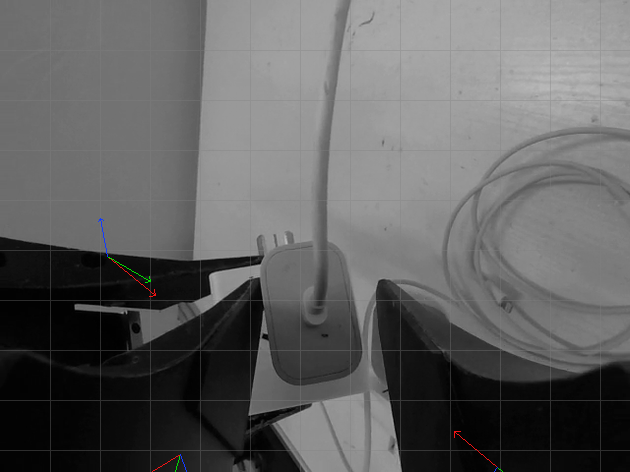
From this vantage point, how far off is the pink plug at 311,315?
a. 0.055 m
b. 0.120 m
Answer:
b
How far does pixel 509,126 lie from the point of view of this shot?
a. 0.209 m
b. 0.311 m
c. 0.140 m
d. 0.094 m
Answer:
a
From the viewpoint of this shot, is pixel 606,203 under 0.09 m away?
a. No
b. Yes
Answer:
a
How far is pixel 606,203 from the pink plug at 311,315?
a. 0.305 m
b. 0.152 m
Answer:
b
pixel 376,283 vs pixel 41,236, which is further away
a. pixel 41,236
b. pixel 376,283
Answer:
a
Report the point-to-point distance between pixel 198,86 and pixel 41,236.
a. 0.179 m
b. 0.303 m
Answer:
b
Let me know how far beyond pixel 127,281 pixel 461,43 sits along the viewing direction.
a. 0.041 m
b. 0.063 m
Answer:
b
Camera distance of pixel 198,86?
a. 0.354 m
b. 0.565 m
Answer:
b
